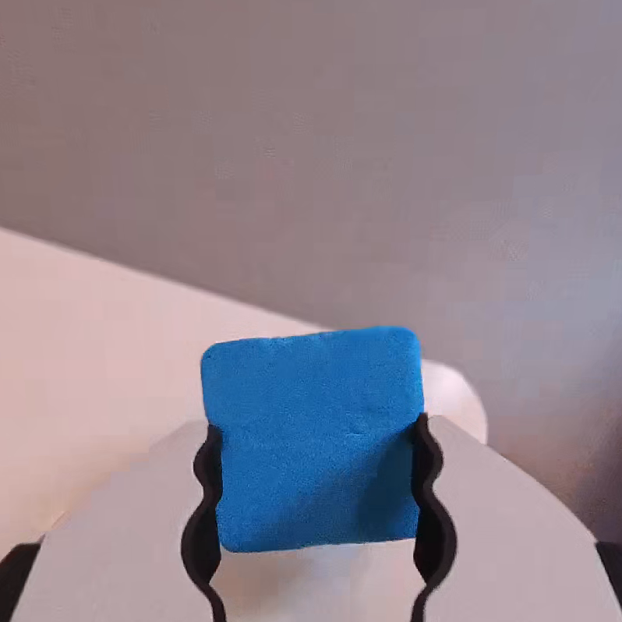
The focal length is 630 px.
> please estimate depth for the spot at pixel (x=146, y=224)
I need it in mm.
224 mm.
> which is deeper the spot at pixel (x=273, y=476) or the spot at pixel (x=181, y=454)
The spot at pixel (x=273, y=476).
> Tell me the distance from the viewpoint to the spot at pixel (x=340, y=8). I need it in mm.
263 mm.
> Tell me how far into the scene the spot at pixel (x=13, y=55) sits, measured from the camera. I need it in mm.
249 mm.
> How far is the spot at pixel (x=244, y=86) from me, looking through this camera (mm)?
248 mm.
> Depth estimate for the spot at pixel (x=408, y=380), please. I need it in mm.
142 mm.
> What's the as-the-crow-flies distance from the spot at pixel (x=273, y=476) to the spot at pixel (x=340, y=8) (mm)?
189 mm.
